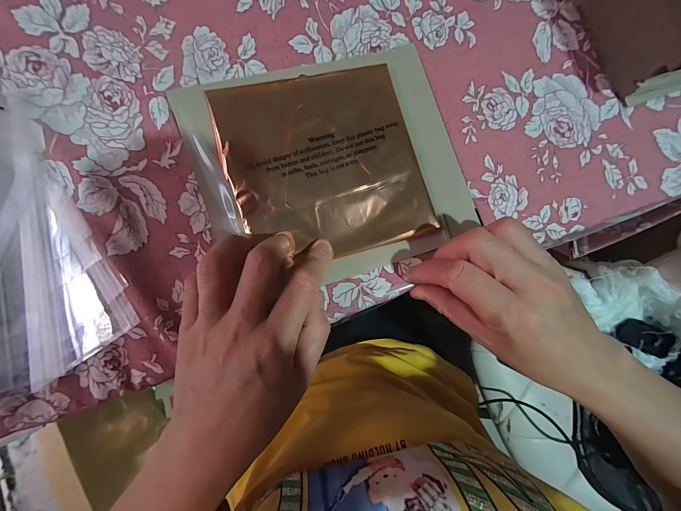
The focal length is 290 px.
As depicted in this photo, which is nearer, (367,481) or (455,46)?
(367,481)

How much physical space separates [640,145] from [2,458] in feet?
5.518

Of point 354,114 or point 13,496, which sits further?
point 13,496

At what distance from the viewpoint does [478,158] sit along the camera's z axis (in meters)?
0.230

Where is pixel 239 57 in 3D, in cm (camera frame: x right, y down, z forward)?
(-7.8, -15.2, 22.2)

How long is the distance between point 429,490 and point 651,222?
0.540m

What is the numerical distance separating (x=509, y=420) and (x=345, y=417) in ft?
1.496

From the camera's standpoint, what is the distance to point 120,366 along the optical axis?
0.191 metres

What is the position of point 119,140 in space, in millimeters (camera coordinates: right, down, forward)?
(-159, -82, 207)

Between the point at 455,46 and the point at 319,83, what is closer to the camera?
the point at 319,83

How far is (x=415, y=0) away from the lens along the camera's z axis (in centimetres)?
23.9

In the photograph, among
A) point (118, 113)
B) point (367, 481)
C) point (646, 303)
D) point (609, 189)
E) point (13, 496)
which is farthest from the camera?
point (13, 496)

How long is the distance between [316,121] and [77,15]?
19.5 centimetres

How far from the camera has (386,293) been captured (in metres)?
0.213

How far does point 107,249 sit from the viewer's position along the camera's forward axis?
0.625 ft

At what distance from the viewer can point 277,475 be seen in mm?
220

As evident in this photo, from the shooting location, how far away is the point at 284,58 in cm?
22.6

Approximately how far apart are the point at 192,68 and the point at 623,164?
352mm

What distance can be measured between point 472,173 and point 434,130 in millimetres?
46

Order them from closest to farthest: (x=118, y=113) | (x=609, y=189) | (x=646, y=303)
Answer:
(x=118, y=113) < (x=609, y=189) < (x=646, y=303)

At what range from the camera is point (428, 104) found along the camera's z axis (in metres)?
0.229

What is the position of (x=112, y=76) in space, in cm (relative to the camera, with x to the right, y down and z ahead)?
(-16.7, -13.1, 21.1)

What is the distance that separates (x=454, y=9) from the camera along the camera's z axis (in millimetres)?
241
